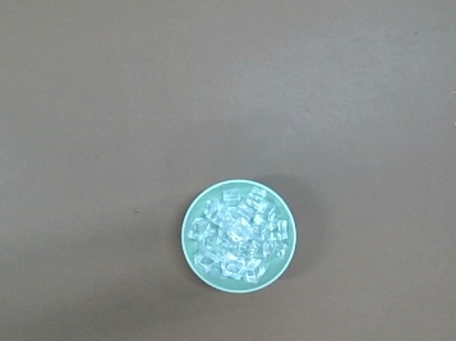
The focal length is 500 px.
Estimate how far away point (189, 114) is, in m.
0.62
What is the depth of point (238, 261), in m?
0.59
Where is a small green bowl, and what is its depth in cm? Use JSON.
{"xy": [276, 267], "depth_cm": 58.8}
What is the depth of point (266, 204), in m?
0.59
